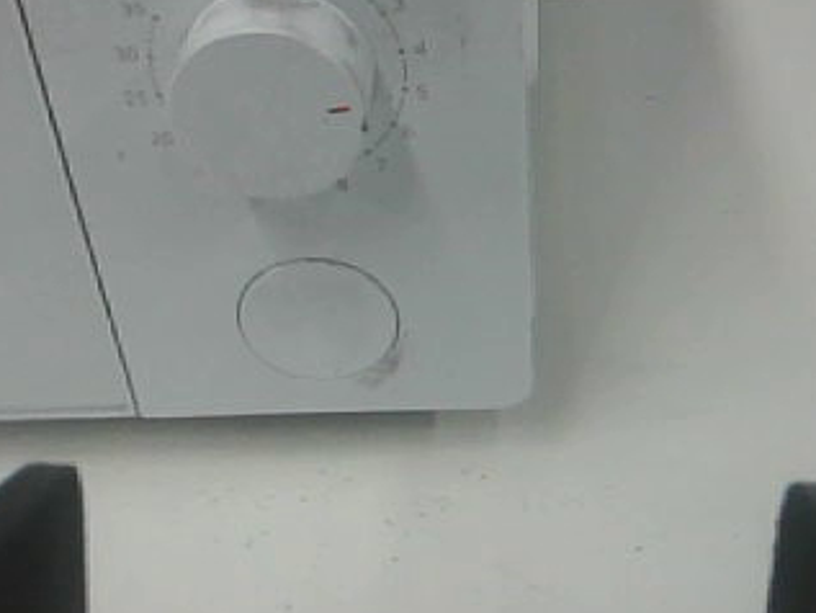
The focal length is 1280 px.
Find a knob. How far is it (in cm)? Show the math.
Pixel: (271, 94)
Endpoints: (179, 63), (365, 122)
Span in the image = √((365 - 179)² + (122 - 63)²) = 195 px
True span ≈ 3.4 cm
Distance = focal length × true span / span in the image = 1280 × 3.4 / 195 = 22.3 cm
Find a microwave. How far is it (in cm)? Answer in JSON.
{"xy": [75, 3], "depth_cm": 23.7}
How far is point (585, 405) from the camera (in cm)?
31.4
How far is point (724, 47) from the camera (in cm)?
45.0
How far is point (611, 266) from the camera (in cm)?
35.7
